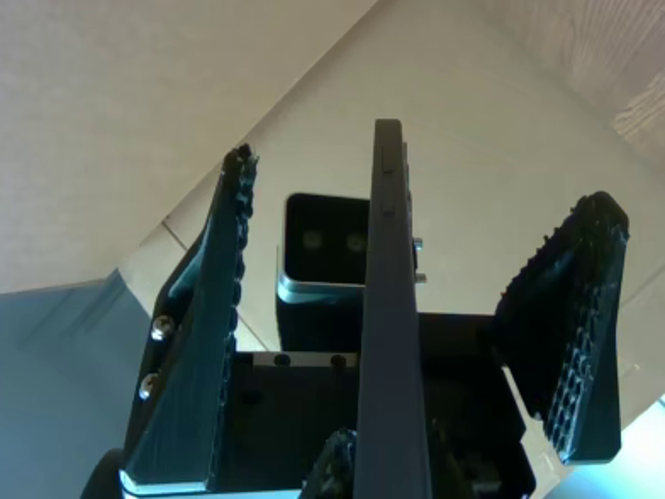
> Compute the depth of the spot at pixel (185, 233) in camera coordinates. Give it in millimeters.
1241 millimeters
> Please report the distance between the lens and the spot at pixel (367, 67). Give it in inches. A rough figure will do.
42 inches
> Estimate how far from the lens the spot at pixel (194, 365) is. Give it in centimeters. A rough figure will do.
13 centimeters
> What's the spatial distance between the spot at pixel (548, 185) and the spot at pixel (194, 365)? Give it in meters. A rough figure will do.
1.03 meters
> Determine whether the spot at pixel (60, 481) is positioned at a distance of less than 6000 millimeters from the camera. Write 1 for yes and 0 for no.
1
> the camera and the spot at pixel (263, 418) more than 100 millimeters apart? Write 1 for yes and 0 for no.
1
